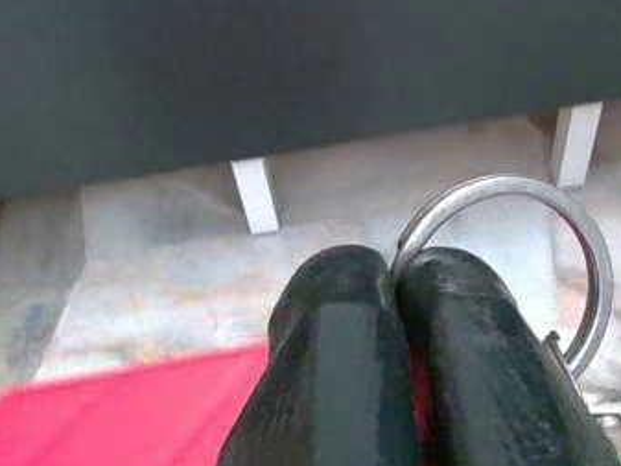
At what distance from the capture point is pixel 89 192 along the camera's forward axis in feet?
3.422

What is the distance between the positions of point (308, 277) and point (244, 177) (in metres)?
0.801

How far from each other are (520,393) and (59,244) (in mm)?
987

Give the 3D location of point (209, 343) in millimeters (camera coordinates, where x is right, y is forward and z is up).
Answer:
(-118, 859, -127)

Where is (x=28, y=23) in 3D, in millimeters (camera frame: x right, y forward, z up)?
(-222, 592, 165)

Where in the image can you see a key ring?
(535, 267)

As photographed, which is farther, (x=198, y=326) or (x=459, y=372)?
(x=198, y=326)

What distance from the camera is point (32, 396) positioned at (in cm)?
33.3

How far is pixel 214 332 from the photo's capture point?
2.847ft

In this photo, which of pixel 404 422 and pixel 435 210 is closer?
pixel 404 422

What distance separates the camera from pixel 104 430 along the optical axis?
31.6cm

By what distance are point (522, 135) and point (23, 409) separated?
2.747 ft

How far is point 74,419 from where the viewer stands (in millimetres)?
322

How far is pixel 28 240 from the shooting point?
996mm

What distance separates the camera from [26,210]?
103.1cm

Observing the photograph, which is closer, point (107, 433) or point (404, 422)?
point (404, 422)

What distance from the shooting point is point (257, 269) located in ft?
3.023

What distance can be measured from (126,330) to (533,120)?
2.030 feet
